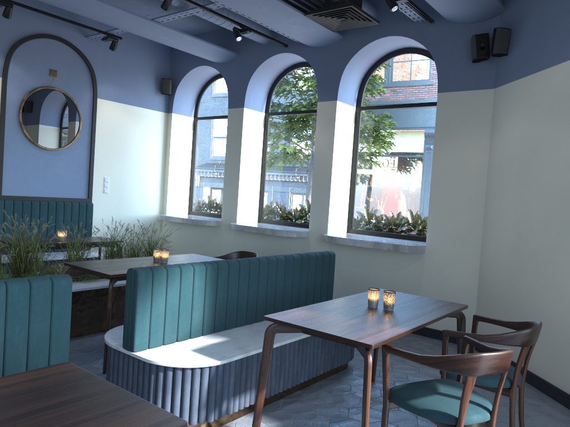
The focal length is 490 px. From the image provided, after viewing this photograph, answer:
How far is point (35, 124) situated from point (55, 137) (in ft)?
1.02

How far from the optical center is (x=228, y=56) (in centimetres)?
720

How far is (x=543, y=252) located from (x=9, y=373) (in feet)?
12.8

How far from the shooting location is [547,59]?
13.8 ft

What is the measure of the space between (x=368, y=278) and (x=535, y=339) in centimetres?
305

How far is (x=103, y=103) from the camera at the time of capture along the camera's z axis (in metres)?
7.29

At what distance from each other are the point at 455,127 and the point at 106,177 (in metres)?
5.01

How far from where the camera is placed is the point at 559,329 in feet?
12.7

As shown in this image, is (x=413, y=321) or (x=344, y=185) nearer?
(x=413, y=321)

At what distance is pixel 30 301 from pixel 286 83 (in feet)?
18.3

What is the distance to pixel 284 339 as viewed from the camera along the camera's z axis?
3429mm

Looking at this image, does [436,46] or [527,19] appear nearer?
[527,19]

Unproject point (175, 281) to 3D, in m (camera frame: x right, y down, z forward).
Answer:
(-0.70, 0.43, 3.15)

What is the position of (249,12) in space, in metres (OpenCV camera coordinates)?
(-0.39, -2.16, 5.30)

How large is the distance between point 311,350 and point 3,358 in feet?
6.84

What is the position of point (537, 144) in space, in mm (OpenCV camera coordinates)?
(2190, -601, 4283)

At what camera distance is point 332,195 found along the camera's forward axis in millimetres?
6279

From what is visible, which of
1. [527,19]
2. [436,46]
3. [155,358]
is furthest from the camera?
[436,46]

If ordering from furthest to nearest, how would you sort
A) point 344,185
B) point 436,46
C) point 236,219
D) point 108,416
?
point 236,219, point 344,185, point 436,46, point 108,416

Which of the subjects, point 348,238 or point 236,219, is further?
point 236,219

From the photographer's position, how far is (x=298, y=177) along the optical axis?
7.18 meters

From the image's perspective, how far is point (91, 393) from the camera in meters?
1.63

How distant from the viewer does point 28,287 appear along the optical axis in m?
2.42
